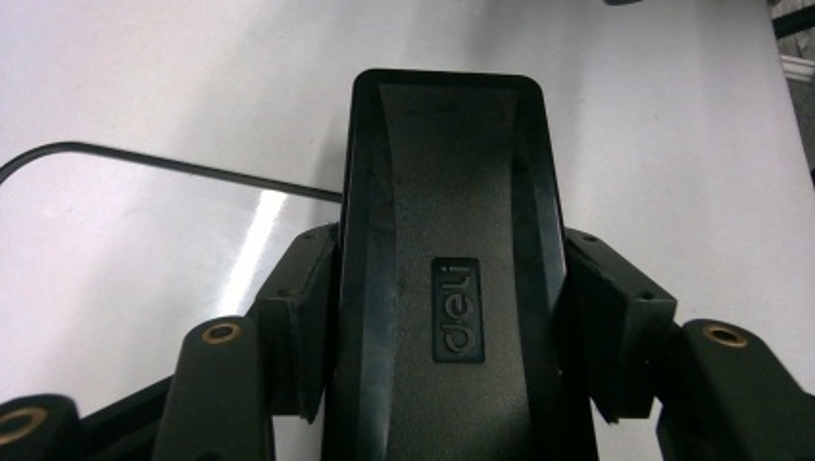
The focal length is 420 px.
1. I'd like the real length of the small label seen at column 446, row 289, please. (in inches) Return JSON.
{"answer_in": 0.8}
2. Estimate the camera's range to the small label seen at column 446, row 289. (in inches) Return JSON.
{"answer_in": 3.1}
